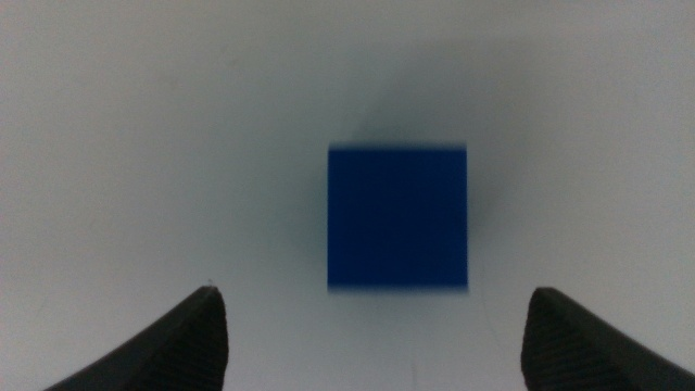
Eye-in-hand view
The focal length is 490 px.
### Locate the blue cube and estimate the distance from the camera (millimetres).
(396, 218), 172 millimetres

